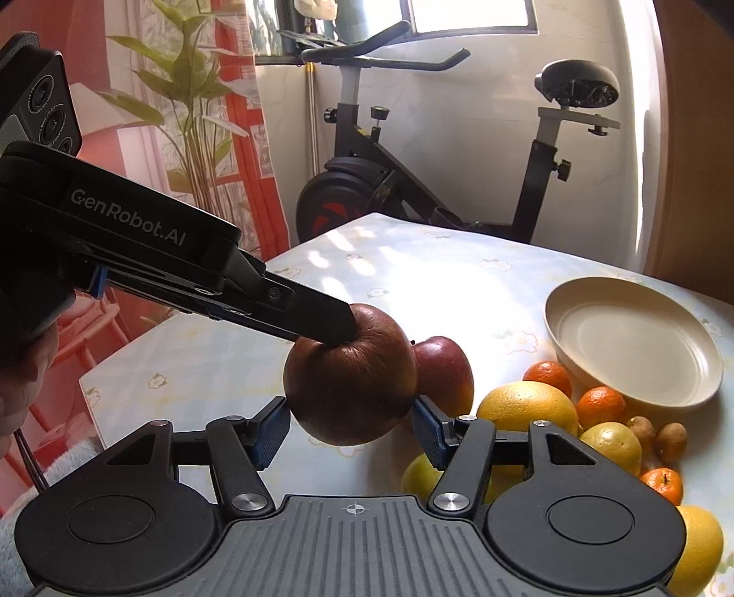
From the viewpoint of this photo, the surface at (443, 216) is 702mm away.
In camera coordinates, the surface at (395, 110) has a depth of 1078mm.
Measured in 3D, the distance from the surface at (491, 285) to the surface at (458, 527) is 362mm.
Comparing the surface at (121, 428) with the surface at (202, 374), the nearer to the camera is the surface at (121, 428).
Of the surface at (177, 348) and the surface at (458, 527), the one nearer the lens is the surface at (458, 527).
The surface at (491, 285) lies at roughly 373mm from the camera.
From the surface at (443, 216) to the surface at (395, 110) it is 662mm.
